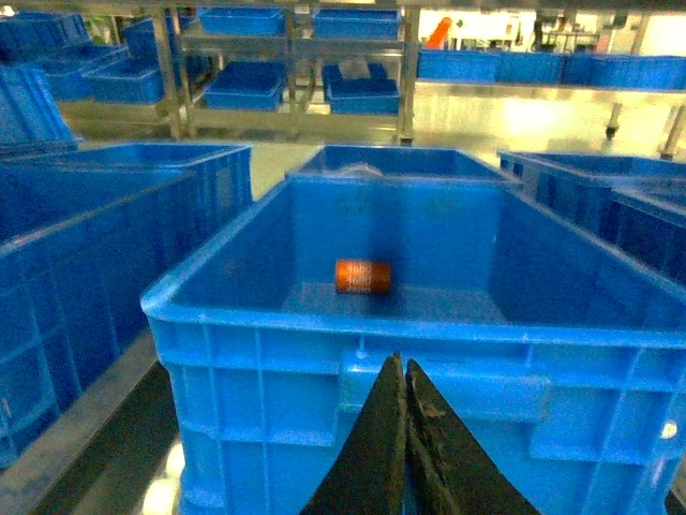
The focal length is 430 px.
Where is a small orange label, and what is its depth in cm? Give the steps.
Location: (356, 276)
Edges: (335, 275), (390, 277)
Span in the image = sqrt((390 - 335)**2 + (277 - 275)**2) = 55 px
Physical span ~ 7.7 cm
Depth = focal length * physical span / span in the image = 430 * 7.7 / 55 = 60.2 cm
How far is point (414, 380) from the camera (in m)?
0.088
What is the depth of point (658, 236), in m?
0.511
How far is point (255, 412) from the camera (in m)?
0.238
